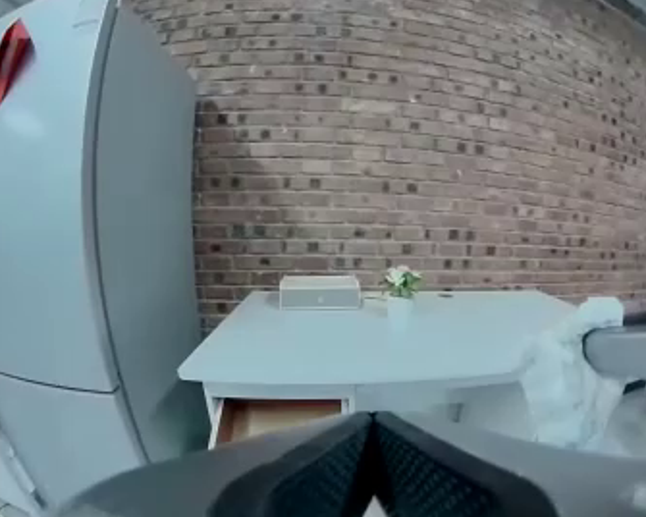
Depth comparison between the spot at pixel 581,344 and the spot at pixel 336,170: which is farther?
(A) the spot at pixel 581,344 (B) the spot at pixel 336,170
(B) the spot at pixel 336,170
Can you tell how far the spot at pixel 348,54 is from the camera?
(A) 32.3 centimetres (B) 54.9 centimetres (C) 19.0 centimetres (D) 93.2 centimetres
(D) 93.2 centimetres
Estimate how far from the lens the spot at pixel 467,288 is.
(A) 69.9 centimetres (B) 45.3 centimetres (C) 107.8 centimetres
(C) 107.8 centimetres
Tell me the distance from the viewpoint to the spot at pixel 296,195.
(A) 102.4 centimetres (B) 47.7 centimetres
(A) 102.4 centimetres
Tell me how far into the scene the spot at pixel 232,132 sits, measured from the camera.
(A) 209.2 centimetres (B) 98.6 centimetres
(B) 98.6 centimetres
Please report the distance between the lens and the spot at pixel 224,373.
(A) 102.0 centimetres (B) 383.3 centimetres (C) 52.6 centimetres (D) 197.7 centimetres
(C) 52.6 centimetres
